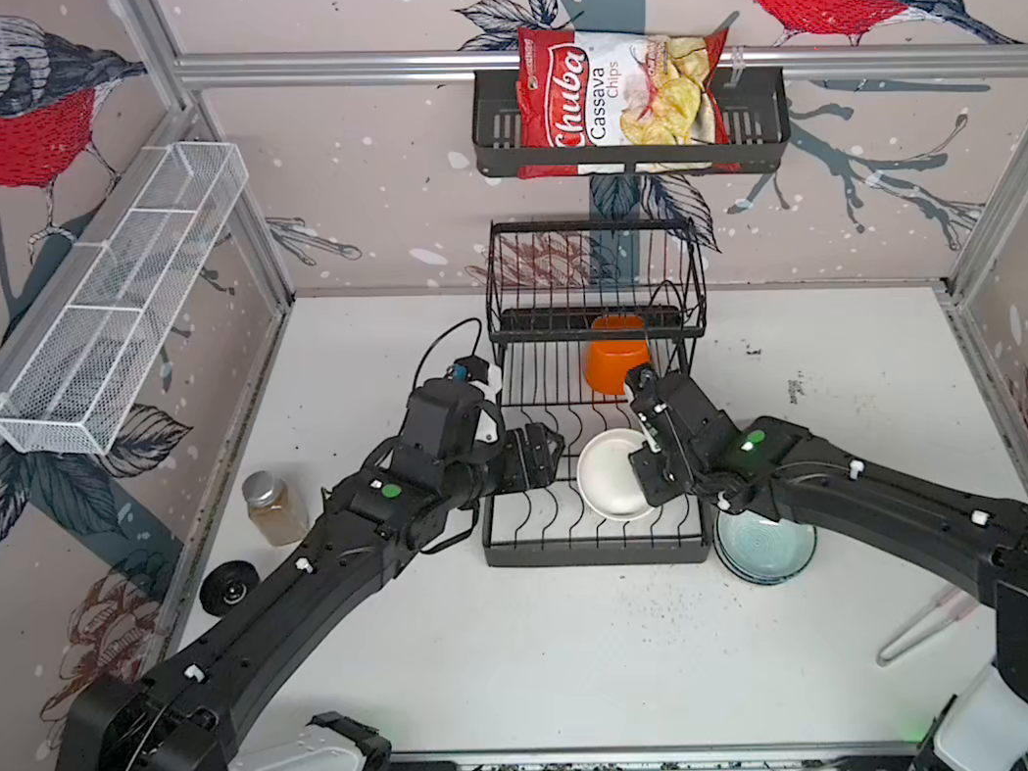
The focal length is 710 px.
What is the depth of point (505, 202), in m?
1.152
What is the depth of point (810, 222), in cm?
119.7
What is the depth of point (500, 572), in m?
0.902
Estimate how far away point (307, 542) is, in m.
0.536
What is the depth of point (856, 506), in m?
0.537
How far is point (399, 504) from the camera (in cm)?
58.0
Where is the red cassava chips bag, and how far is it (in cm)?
(591, 104), 88.5 cm
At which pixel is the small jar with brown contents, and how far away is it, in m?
(275, 509), 0.878 m
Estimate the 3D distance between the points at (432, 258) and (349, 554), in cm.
77.1
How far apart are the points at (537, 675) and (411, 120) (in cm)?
76.7
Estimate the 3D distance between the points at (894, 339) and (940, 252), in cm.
18.4
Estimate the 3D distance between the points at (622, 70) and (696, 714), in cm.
76.9
